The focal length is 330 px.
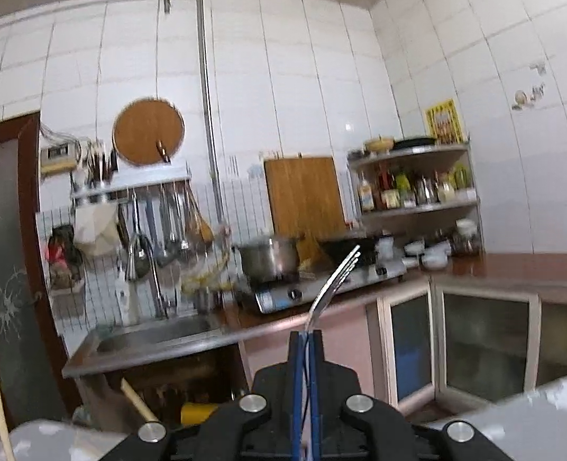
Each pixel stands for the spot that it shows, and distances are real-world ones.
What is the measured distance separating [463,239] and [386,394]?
0.970 m

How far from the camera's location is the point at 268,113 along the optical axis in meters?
1.772

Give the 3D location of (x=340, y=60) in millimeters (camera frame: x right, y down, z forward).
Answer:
(376, -1183, 2010)

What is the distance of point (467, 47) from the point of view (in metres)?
1.497

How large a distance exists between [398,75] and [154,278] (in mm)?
2074

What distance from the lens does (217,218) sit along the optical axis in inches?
63.50

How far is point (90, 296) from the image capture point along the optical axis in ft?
4.427

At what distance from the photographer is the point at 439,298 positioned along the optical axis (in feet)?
4.398

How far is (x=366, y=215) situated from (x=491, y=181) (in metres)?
0.781

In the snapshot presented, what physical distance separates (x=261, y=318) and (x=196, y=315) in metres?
0.369

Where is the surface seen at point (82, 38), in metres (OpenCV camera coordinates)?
(-1.162, -1.116, 1.361)

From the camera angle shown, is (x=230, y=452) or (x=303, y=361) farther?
(x=303, y=361)

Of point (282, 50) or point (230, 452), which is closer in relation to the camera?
point (230, 452)

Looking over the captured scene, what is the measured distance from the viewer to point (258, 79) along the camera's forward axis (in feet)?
5.797

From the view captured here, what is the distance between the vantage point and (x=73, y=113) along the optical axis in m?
1.354

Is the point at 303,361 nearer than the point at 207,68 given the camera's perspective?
Yes

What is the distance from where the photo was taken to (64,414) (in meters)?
1.222

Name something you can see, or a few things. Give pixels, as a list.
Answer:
- fork [338,273]
